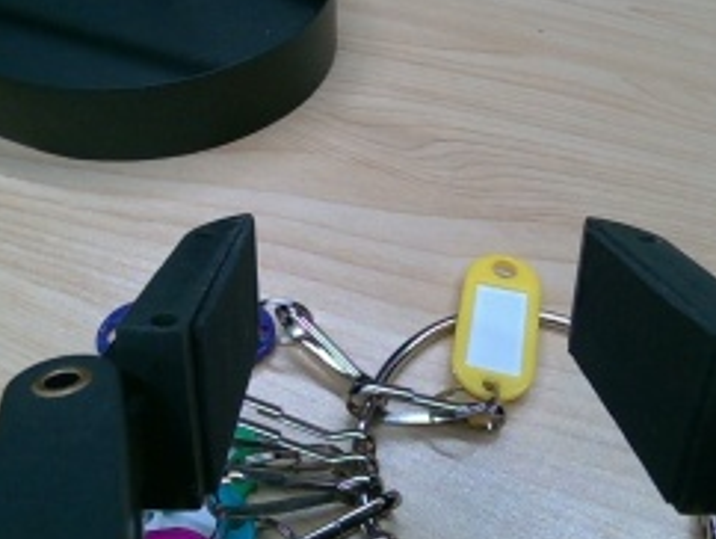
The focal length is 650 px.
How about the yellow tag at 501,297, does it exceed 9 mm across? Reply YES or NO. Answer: YES
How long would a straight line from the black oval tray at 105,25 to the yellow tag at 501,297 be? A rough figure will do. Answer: I'd say 212 mm.
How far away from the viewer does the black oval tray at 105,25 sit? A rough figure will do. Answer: Approximately 279 mm.
